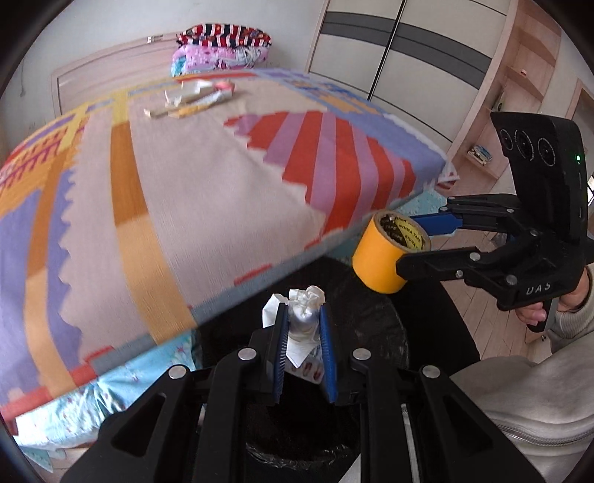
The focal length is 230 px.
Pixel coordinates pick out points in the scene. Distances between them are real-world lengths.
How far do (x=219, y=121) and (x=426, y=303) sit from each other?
0.421 m

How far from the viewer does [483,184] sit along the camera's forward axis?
1.433 m

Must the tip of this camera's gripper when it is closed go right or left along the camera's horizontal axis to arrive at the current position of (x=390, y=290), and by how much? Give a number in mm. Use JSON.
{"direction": "right", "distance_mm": 64}

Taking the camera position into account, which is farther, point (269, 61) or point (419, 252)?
point (269, 61)

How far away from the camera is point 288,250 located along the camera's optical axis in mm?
146

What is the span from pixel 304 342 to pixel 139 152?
20.9 centimetres

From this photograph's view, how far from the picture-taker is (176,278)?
0.106 m

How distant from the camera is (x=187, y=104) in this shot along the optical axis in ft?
0.728

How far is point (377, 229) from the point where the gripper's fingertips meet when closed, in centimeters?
6.9

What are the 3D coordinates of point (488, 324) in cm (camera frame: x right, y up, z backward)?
(122.4, -46.0, -108.7)

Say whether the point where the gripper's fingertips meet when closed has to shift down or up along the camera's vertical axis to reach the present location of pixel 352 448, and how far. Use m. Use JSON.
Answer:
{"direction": "down", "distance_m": 0.161}

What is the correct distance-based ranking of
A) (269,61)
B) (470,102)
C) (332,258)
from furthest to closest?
(269,61) → (470,102) → (332,258)

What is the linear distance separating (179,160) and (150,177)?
30 mm

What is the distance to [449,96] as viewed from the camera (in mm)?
1079

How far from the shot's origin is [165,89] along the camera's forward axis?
0.263m

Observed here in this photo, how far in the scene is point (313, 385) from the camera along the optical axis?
281 millimetres

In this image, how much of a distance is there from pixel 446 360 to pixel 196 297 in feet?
1.195

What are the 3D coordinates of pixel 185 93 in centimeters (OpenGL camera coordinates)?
(-17.3, 23.5, -23.8)

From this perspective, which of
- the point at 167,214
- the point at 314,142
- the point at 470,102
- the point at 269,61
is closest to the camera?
the point at 167,214

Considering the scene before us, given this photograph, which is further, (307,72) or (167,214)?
(307,72)

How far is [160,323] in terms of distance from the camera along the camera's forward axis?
97mm

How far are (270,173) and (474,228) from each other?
175 millimetres

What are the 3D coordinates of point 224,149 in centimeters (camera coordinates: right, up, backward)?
(-6.9, 9.1, -17.6)

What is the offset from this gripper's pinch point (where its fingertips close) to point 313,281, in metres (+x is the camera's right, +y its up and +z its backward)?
(0.013, 0.002, -0.150)

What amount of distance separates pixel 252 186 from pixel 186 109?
18.2cm

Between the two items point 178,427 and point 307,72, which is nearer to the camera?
point 178,427

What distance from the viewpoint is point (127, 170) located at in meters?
0.137
